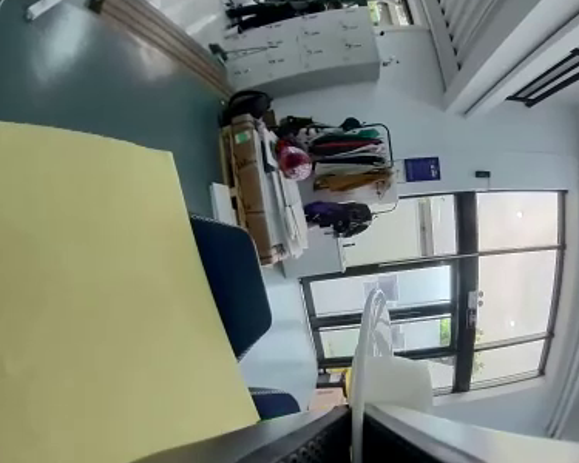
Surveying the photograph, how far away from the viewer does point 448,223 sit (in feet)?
9.50

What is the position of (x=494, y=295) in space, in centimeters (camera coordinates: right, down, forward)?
(318.2, 85.2, 266.8)

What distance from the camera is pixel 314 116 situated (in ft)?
10.17

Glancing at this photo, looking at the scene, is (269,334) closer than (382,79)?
Yes

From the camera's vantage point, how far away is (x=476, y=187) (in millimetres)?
2543

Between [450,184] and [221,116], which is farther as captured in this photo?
[450,184]

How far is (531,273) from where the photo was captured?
2465 millimetres

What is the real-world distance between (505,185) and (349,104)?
2374mm

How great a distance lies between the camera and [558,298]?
7.364ft

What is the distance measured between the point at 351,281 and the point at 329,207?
1272 millimetres

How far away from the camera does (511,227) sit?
2.57 meters

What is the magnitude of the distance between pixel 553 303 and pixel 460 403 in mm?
2521

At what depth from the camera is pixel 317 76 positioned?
2746 millimetres

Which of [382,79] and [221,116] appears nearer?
[221,116]

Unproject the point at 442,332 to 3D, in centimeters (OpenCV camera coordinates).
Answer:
(243.3, 155.8, 297.1)

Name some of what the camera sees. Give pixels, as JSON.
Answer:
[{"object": "plate", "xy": [368, 364]}]

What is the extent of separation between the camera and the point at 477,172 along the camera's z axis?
2.50m

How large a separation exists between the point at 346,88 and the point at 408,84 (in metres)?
0.80
